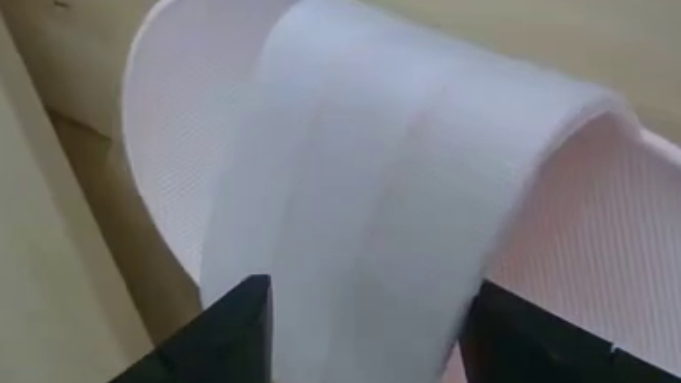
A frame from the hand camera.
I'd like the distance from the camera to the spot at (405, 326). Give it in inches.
3.9 inches
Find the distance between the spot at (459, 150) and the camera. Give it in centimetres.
9.3 centimetres
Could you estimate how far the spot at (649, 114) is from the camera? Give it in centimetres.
14.8 centimetres
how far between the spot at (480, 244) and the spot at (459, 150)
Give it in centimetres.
1.5 centimetres
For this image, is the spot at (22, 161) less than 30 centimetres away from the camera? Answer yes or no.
Yes
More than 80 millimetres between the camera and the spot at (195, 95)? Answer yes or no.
Yes
